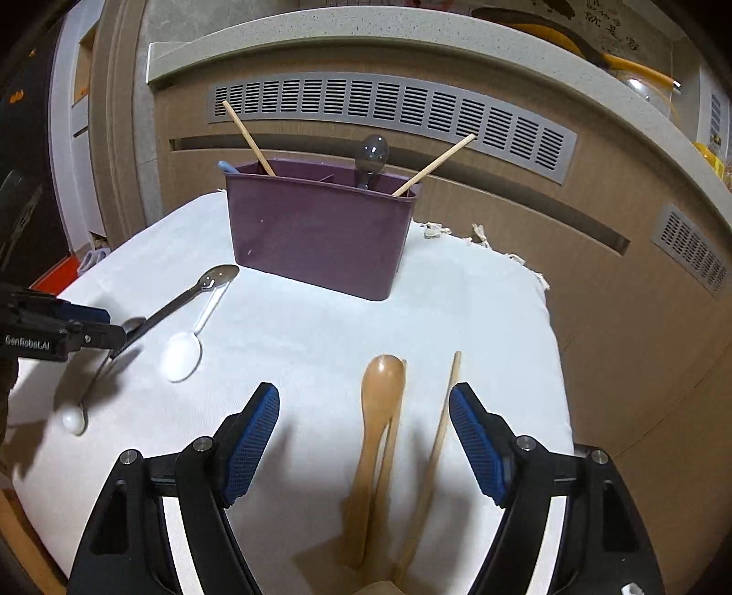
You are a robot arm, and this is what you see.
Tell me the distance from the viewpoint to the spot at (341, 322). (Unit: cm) 24.7 centimeters
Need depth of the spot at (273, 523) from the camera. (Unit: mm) 118 millimeters
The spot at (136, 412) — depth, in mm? 146 millimeters
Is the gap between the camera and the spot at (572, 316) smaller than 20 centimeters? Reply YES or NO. NO
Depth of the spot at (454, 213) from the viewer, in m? 0.373 meters
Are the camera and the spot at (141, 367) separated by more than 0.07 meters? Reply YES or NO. YES
